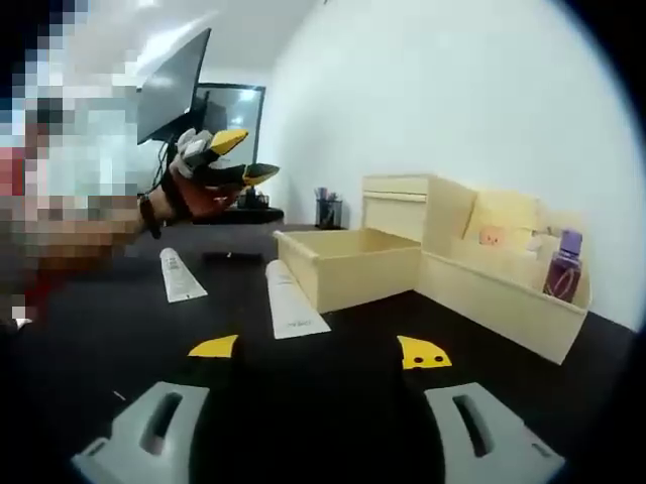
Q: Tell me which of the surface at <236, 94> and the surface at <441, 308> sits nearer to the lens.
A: surface at <441, 308>
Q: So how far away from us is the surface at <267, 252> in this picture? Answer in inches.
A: 15.1
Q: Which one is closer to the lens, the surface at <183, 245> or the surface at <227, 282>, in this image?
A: surface at <227, 282>
